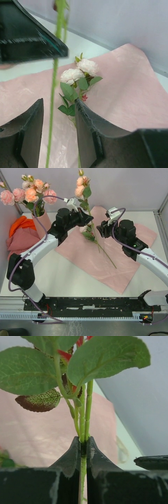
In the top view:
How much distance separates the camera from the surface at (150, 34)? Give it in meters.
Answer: 0.512
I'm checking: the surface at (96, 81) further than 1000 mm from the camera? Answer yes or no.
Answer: No
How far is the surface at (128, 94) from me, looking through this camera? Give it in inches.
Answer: 19.7
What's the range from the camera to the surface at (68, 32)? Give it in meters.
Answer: 0.625
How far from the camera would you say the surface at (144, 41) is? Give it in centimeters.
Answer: 53.9
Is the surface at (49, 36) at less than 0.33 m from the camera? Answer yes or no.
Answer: Yes
